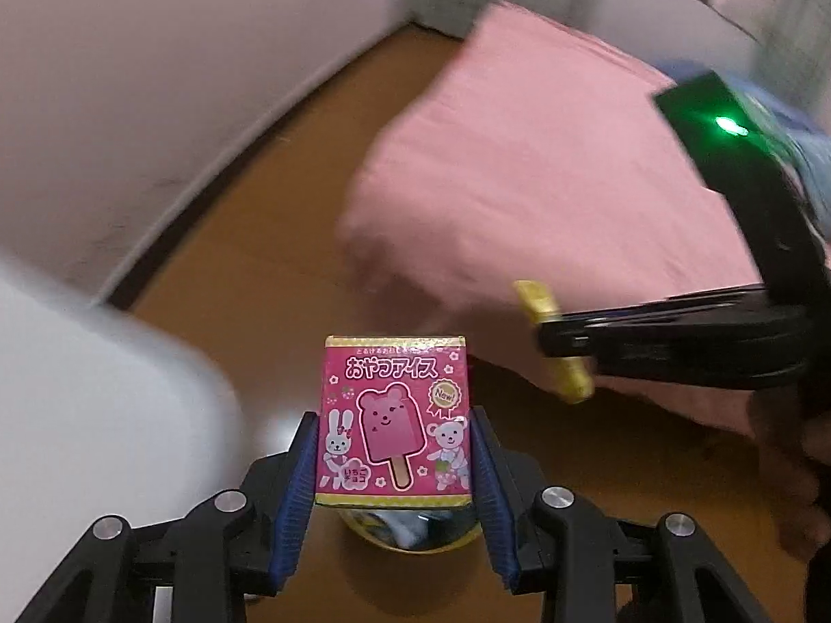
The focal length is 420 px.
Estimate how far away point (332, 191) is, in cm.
124.2
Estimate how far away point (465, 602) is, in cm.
64.9
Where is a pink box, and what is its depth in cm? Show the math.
Pixel: (396, 405)
Edges: (320, 422), (468, 422)
Span in pixels = 468 - 320 = 148 px
Real span ~ 4.1 cm
Distance from the camera = focal length * real span / span in pixels = 420 * 4.1 / 148 = 11.6 cm
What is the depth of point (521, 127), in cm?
82.6
